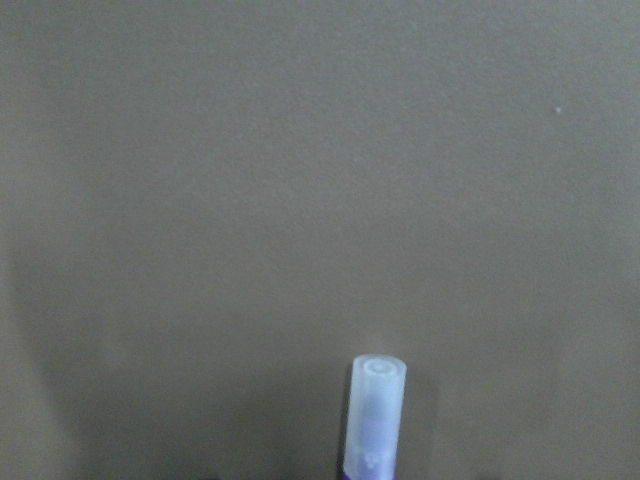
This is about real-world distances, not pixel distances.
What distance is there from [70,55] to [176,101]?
0.03 metres

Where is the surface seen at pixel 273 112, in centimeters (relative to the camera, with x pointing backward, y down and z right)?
(-12.8, -3.5, -1.3)

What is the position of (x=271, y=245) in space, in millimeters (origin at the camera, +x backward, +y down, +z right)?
(-134, 2, -14)

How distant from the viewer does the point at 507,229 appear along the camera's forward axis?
135 mm

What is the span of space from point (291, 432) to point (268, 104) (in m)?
0.10

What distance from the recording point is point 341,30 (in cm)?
12.4

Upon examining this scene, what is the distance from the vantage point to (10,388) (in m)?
0.14

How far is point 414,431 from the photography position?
0.479 ft

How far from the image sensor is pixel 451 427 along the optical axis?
146mm

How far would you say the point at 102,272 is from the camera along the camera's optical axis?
0.442ft

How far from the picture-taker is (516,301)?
139 millimetres

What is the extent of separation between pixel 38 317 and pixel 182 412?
5.1 cm

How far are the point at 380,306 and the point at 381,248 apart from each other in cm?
1.8

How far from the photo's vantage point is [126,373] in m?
0.14

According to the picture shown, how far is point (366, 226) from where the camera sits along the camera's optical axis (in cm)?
13.4

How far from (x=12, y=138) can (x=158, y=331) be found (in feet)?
0.22

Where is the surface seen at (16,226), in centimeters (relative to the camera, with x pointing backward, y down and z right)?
(-13.2, -0.3, -8.7)

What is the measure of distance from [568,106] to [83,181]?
0.451 ft
